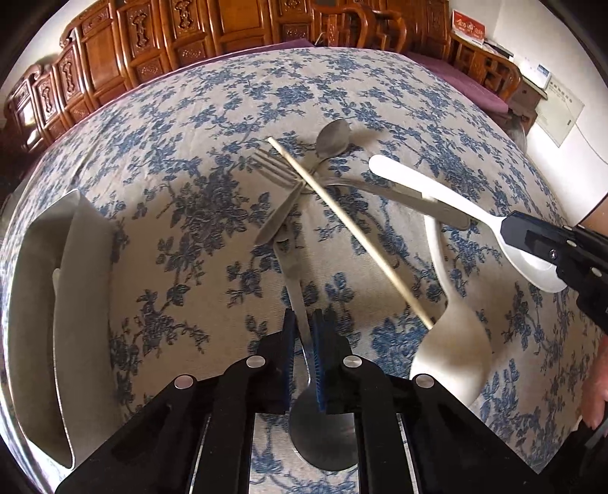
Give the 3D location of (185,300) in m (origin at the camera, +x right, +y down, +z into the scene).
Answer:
(-0.076, 0.027, 0.135)

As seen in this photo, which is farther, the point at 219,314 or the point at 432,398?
the point at 219,314

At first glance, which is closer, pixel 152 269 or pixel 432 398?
pixel 432 398

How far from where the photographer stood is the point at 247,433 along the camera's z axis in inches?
1.91

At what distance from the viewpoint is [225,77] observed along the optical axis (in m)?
0.29

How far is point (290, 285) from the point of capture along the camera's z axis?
139mm

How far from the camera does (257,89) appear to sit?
25.7 cm

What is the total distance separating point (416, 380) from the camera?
0.216ft

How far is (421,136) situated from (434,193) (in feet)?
0.45

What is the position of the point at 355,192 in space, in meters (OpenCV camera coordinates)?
(0.040, -0.051, 0.170)

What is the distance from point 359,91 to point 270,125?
15.0cm

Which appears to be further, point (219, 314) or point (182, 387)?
point (219, 314)

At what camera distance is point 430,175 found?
181mm

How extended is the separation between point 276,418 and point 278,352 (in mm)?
54

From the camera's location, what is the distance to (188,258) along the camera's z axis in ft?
0.48

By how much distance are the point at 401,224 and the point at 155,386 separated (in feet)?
0.66

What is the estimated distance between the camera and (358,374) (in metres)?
0.07
